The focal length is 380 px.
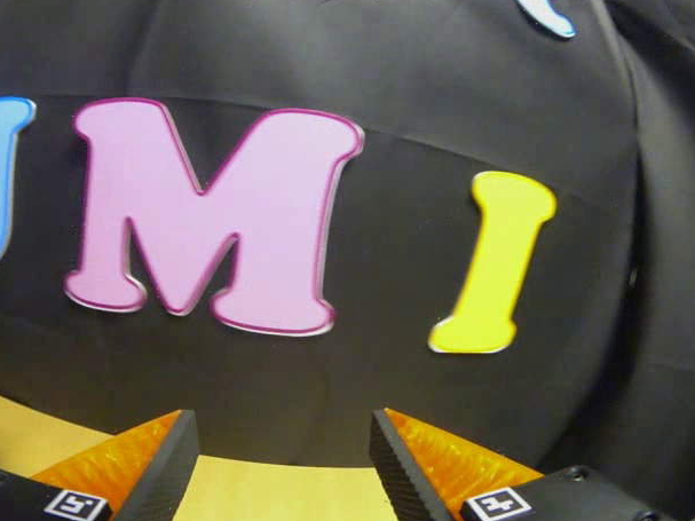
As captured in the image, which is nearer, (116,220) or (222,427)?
(116,220)

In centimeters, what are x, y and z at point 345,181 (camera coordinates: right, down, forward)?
(-0.1, -12.2, 49.0)

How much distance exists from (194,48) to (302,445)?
0.767m

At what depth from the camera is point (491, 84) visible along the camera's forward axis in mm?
526

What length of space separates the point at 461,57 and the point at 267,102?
1.134 ft

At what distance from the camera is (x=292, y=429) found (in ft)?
1.867

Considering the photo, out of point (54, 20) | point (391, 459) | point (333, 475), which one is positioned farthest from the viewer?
point (333, 475)

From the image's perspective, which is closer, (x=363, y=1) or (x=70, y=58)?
(x=70, y=58)

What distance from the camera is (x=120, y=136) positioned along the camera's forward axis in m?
0.404

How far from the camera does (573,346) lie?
26.79 inches

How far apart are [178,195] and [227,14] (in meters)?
0.331

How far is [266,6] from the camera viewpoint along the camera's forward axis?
0.419 m

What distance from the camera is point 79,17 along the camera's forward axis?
1.118 feet

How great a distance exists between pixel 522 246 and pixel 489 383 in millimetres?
295

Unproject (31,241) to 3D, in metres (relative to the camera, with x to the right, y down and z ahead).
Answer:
(-0.483, -0.037, 0.407)

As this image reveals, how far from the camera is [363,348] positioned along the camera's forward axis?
555 millimetres

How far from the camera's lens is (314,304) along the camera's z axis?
516 millimetres

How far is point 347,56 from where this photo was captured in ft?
1.518

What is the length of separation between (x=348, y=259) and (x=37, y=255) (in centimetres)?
48.8

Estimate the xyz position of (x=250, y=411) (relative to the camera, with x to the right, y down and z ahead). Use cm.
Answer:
(-15.2, 28.7, 54.3)

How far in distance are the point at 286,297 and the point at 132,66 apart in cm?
45.4

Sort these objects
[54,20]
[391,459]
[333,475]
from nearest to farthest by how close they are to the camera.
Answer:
[391,459] < [54,20] < [333,475]
